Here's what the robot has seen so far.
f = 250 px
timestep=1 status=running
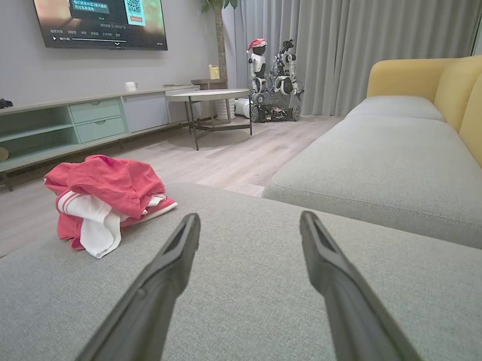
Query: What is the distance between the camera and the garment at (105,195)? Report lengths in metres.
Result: 0.38 metres
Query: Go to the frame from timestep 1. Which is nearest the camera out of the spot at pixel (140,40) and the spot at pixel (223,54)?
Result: the spot at pixel (140,40)
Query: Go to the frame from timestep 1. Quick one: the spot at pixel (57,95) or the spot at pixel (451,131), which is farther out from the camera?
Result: the spot at pixel (57,95)
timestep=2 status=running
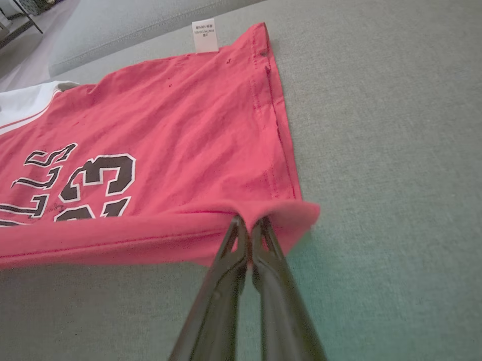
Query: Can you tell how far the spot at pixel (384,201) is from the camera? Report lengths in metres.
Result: 0.17 metres
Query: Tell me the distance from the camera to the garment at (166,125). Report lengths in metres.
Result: 0.25 metres
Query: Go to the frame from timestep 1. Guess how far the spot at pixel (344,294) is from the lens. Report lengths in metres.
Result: 0.07 metres
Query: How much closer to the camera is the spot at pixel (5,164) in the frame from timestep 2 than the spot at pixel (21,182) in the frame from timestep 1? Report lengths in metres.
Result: 1.47 metres
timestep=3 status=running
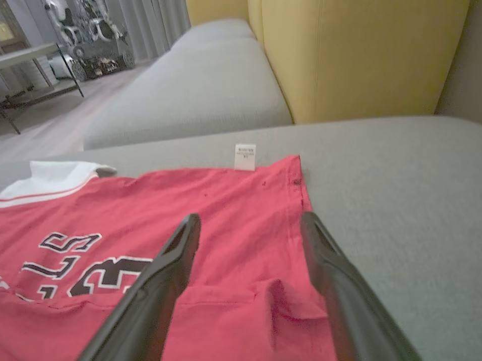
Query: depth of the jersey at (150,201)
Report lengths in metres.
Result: 0.30 metres
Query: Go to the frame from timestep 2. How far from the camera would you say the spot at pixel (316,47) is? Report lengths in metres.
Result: 0.27 metres
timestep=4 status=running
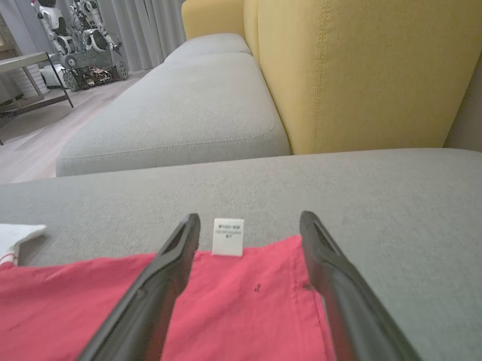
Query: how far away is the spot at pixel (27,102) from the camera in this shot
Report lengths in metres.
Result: 2.60 metres
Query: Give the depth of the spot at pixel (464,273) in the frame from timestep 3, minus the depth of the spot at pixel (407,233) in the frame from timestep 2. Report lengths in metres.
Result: 0.03 metres
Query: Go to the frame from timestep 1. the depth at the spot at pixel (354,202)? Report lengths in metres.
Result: 0.57 metres
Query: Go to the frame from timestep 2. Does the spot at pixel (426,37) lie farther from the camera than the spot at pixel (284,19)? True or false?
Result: false
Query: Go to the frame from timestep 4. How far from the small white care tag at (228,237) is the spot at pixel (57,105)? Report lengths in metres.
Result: 2.95 metres
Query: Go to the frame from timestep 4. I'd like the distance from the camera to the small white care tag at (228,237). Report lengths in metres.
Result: 0.21 metres
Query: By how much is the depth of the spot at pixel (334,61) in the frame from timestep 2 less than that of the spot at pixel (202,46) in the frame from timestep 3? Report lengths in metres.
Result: 1.03 metres
